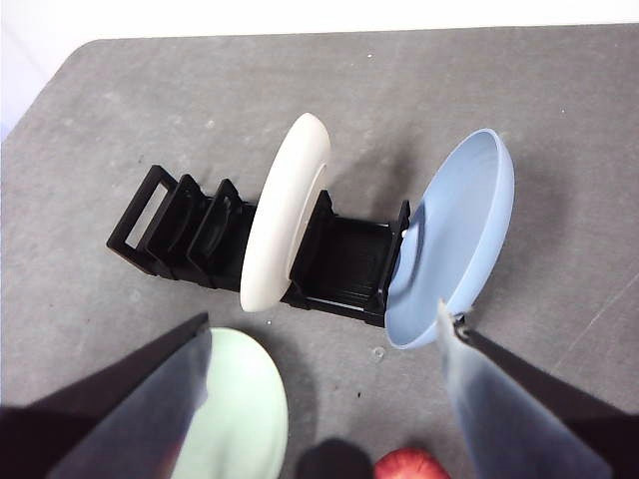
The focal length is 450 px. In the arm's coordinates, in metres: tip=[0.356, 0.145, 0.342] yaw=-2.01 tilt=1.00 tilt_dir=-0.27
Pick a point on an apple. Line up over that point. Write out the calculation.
Apple: at (406, 463)
Spot straight below the gripper: (407, 463)
Offset right in the image ≈ -0.001 m
Offset up in the image ≈ 0.000 m
Image right, in the arm's axes = (cos(yaw), sin(yaw)) = (cos(-2.01), sin(-2.01)) = (-0.425, -0.905)
Image up, in the arm's axes = (-sin(yaw), cos(yaw)) = (0.905, -0.425)
Move = offset right · image right + offset up · image up = -0.001 · (-0.425, -0.905) + 0.000 · (0.905, -0.425) = (0.000, 0.001) m
New position = tip + move = (0.356, 0.145) + (0.000, 0.001) = (0.356, 0.146) m
Distance to move = √(0.000² + 0.001²) = 0.001 m
Lined up before moving (within 0.02 m)? 0.001 < 0.02, so yes
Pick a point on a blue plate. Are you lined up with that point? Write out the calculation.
Blue plate: at (453, 239)
Spot straight below the gripper: (407, 463)
Offset right in the image ≈ 0.060 m
Offset up in the image ≈ 0.169 m
Image right, in the arm's axes = (cos(yaw), sin(yaw)) = (cos(-2.01), sin(-2.01)) = (-0.425, -0.905)
Image up, in the arm's axes = (-sin(yaw), cos(yaw)) = (0.905, -0.425)
Move = offset right · image right + offset up · image up = 0.060 · (-0.425, -0.905) + 0.169 · (0.905, -0.425) = (0.127, -0.126) m
New position = tip + move = (0.356, 0.145) + (0.127, -0.126) = (0.483, 0.019) m
Distance to move = √(0.127² + (-0.126)²) = 0.179 m
Lined up (within 0.02 m)? 0.179 ≥ 0.02, so no
